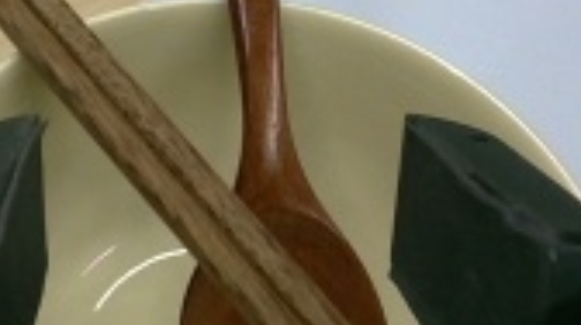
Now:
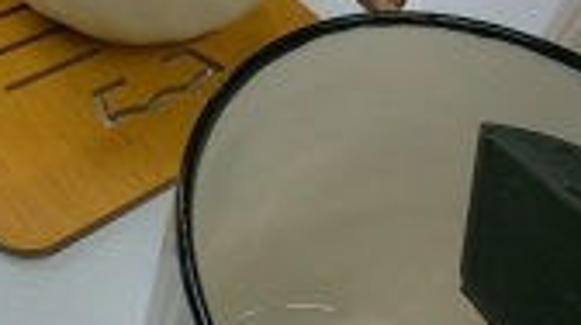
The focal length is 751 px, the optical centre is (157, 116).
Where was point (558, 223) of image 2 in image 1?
on the gripper
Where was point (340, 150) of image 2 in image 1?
out of view
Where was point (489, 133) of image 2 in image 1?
on the gripper
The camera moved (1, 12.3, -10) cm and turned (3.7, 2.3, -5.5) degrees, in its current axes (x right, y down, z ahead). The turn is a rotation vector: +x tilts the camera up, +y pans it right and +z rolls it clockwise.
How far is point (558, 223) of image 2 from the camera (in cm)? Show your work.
Match in image 1: it moves with the camera, so can't triangulate
Estimated depth ≈ 8.0 cm
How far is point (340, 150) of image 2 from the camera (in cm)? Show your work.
Match in image 1: out of view, so can't triangulate
Estimated depth ≈ 13.8 cm
